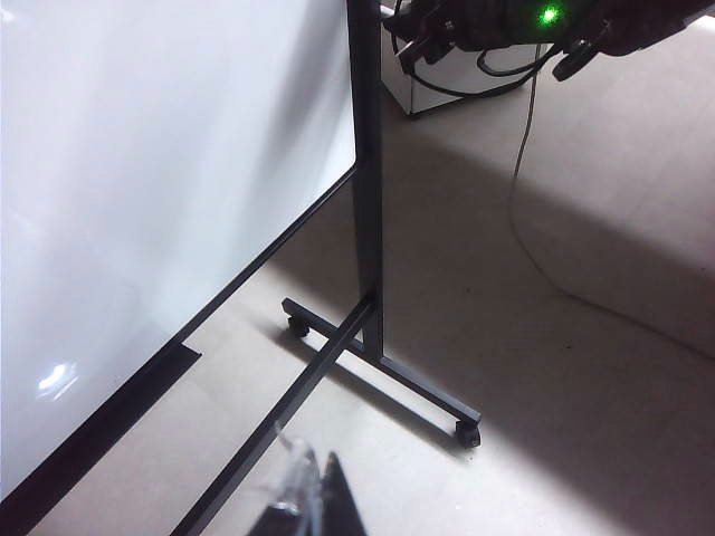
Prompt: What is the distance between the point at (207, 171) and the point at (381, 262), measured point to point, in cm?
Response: 45.6

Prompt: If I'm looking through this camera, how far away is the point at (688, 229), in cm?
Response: 144.1

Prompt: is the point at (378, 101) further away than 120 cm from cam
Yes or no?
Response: No.

